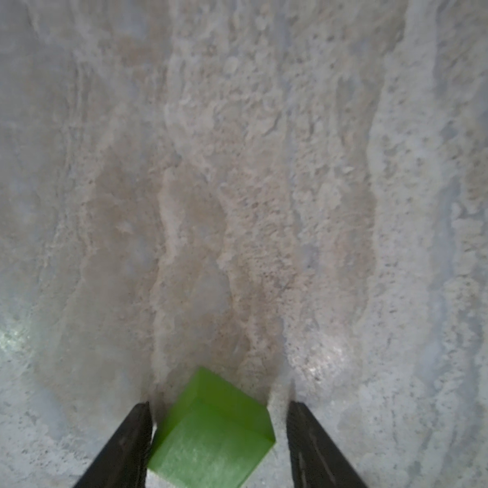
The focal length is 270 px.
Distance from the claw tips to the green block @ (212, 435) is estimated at 1.1 centimeters.
